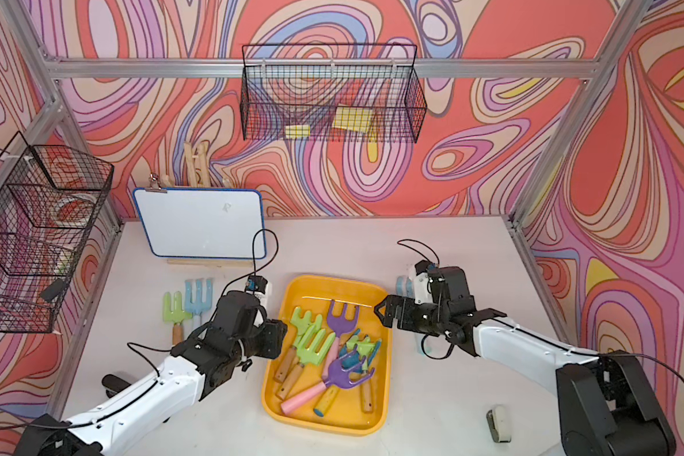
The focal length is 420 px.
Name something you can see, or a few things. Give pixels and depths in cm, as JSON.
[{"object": "wooden whiteboard stand", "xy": [170, 261], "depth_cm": 109.6}, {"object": "yellow sticky note", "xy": [353, 118], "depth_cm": 91.2}, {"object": "blue framed whiteboard", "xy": [224, 215], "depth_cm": 98.5}, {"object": "small white eraser", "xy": [499, 421], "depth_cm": 82.7}]
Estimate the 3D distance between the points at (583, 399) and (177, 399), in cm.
47.6
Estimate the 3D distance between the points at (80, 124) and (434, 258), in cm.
88.2
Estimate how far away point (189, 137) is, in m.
1.066
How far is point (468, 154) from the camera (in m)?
1.114
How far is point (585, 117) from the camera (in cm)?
98.1
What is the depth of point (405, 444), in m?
0.840
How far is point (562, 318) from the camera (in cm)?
106.5
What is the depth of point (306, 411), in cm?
87.5
